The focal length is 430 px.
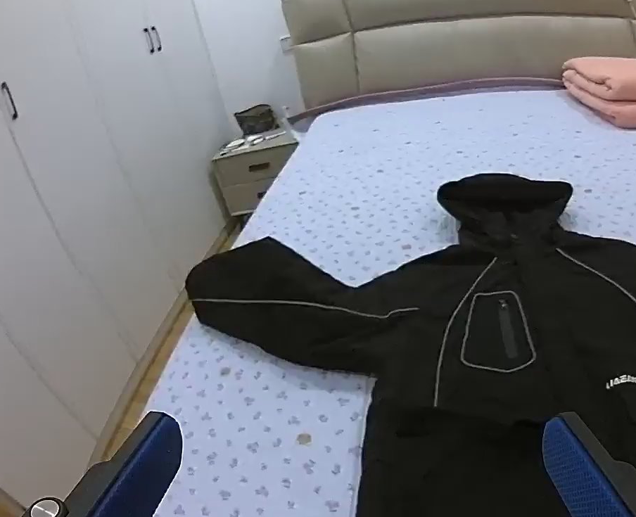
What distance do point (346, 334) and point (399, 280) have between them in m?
0.170

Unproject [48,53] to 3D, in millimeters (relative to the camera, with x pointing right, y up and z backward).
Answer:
(-896, 676, -1105)

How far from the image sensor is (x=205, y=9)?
1989 mm

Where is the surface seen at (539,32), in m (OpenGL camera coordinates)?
(0.902, 0.985, -1.495)

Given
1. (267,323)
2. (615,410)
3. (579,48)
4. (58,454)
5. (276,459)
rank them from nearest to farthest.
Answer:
(615,410) < (276,459) < (267,323) < (58,454) < (579,48)

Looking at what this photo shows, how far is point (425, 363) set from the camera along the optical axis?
547 millimetres

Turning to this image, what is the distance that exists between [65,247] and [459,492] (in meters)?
1.295

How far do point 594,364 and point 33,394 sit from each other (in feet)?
4.329

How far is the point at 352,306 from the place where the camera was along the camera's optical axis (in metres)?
0.662

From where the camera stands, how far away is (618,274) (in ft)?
1.914

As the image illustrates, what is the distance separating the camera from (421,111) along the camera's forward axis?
5.185ft

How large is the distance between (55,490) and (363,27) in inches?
81.51

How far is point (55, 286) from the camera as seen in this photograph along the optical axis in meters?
1.167

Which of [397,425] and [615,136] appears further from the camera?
[615,136]

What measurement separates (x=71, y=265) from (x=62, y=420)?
48.1 cm

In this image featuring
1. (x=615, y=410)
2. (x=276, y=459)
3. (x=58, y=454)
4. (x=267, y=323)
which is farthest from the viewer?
(x=58, y=454)

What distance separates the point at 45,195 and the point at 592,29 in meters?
2.190

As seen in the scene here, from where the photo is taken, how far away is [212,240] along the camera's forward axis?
2.119 metres

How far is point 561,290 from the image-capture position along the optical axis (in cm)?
59.4

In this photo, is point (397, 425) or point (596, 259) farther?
point (596, 259)

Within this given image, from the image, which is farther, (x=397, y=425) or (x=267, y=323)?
(x=267, y=323)

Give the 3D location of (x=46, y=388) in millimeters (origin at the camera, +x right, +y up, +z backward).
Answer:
(-814, -361, -1064)

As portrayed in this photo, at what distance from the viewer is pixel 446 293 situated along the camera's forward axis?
2.191 feet
